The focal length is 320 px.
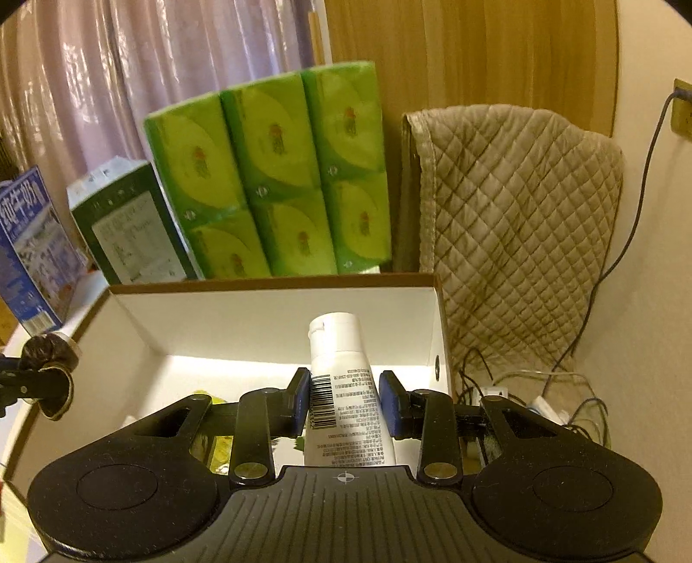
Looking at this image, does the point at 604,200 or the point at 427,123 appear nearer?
the point at 427,123

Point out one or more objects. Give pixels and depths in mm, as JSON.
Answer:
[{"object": "white tube", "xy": [342, 390], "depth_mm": 125}]

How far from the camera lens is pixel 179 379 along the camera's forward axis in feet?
1.103

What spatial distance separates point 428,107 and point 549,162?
20.9 centimetres

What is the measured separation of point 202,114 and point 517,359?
719 mm

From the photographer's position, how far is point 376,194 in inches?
14.91

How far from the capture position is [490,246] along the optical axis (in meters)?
0.456

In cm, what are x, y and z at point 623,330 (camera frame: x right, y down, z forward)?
(55.6, 6.1, 46.7)

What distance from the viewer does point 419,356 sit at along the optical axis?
11.83 inches

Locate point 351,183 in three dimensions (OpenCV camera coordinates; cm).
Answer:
(0.8, -13.4, 35.8)

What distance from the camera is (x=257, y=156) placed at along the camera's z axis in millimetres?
299

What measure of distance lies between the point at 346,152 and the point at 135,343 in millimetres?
336

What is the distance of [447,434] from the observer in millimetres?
71

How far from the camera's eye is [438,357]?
0.232 meters

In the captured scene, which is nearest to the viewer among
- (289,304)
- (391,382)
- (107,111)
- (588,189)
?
(391,382)

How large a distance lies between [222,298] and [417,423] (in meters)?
0.227

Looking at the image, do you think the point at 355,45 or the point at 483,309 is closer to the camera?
the point at 355,45

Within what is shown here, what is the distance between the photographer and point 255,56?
93.0cm
